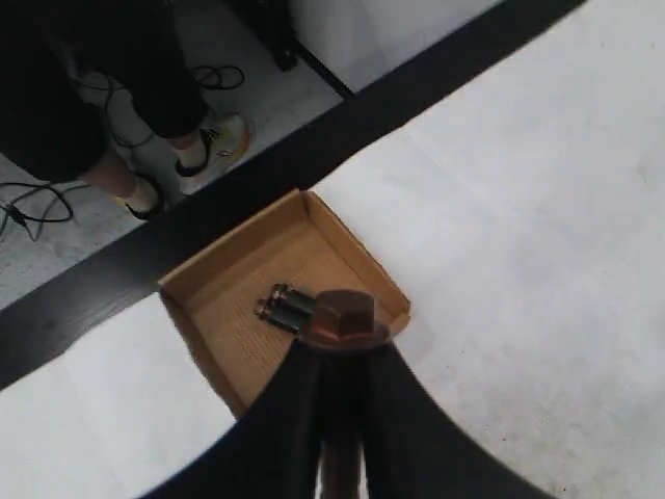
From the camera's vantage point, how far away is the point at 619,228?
1.618 ft

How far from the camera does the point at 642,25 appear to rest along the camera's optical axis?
2.011ft

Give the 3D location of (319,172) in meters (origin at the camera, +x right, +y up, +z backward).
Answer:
(-0.015, 0.059, -0.545)

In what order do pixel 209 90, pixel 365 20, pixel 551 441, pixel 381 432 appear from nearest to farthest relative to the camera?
pixel 381 432 → pixel 551 441 → pixel 365 20 → pixel 209 90

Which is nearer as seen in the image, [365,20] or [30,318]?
[30,318]

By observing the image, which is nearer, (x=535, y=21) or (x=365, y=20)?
(x=535, y=21)

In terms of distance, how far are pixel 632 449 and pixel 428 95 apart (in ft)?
1.29

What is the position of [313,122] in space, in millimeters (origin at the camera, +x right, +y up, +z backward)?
(-23, 119, -579)

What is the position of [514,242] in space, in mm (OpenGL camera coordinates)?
(174, -15, -493)

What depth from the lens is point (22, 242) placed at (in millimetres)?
1382

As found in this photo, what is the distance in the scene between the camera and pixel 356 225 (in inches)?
20.13

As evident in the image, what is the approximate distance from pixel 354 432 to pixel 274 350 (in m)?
0.35

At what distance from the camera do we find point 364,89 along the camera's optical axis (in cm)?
59.7

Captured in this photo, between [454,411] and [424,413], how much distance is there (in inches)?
14.73

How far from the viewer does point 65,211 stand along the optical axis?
1427mm

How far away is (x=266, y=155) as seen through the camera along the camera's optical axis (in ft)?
1.84

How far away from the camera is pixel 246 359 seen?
1.488 ft

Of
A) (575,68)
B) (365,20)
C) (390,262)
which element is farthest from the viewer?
(365,20)

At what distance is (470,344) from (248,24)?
1527 millimetres

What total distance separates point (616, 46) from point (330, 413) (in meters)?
0.64

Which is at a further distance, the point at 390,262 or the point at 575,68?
the point at 575,68

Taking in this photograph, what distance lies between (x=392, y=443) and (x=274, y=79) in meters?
1.62

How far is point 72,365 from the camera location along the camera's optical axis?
1.509 ft
